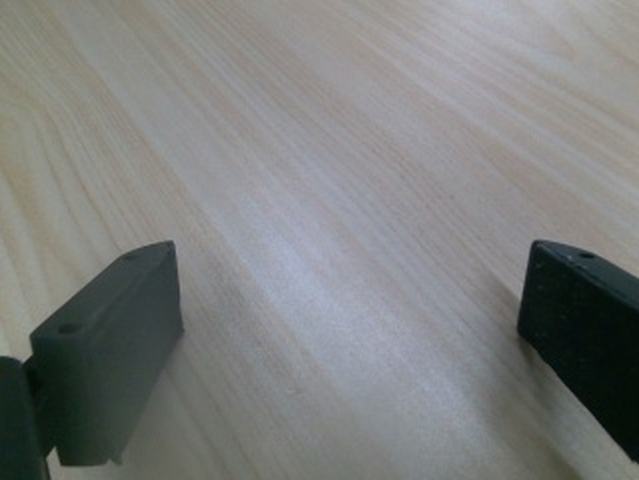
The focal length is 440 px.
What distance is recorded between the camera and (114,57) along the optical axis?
0.487 feet

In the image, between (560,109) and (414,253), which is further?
(560,109)

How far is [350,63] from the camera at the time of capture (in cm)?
14.7

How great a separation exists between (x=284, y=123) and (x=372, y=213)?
4.1 centimetres

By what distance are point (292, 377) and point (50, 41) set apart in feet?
0.48

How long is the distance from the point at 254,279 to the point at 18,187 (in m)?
0.08

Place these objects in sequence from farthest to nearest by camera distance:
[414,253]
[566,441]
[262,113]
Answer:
1. [262,113]
2. [414,253]
3. [566,441]

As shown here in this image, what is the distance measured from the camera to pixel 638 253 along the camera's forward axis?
0.11m

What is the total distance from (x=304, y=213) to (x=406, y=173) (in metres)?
0.03

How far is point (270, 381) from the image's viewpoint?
0.10 metres

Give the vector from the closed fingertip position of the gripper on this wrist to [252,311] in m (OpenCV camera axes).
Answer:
(-0.023, 0.011, -0.007)

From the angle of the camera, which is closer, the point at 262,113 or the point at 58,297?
the point at 58,297

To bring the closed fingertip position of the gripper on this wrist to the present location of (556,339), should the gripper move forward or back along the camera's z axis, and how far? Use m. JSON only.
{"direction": "back", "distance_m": 0.031}

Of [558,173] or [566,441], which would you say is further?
[558,173]

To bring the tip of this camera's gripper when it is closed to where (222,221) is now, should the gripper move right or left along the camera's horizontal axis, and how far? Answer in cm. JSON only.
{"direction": "left", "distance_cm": 3.3}

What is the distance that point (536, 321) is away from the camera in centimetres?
8.8

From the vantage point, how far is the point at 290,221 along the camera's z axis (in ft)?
0.39

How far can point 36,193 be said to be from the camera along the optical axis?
121mm

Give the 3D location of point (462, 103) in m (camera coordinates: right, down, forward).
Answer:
(0.045, -0.043, 0.138)

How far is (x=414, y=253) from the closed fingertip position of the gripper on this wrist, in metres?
0.02

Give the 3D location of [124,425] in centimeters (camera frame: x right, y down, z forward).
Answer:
(-3.0, 2.8, 6.5)

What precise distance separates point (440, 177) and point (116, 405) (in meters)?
0.10

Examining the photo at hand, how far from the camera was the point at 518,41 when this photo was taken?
153mm

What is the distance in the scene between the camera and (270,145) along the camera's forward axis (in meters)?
0.13

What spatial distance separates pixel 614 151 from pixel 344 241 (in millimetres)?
86

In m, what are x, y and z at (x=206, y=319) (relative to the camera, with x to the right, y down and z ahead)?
(-0.027, 0.019, 0.104)

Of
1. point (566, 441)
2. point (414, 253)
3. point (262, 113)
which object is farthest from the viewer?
point (262, 113)
